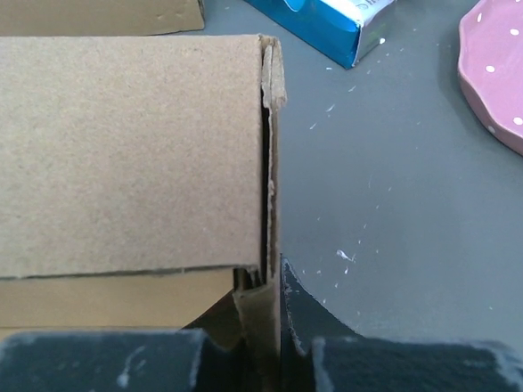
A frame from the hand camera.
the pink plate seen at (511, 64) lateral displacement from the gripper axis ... right 191mm
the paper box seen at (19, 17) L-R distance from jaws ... left 214mm
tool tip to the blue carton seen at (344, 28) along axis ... 206mm
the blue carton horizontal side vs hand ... right
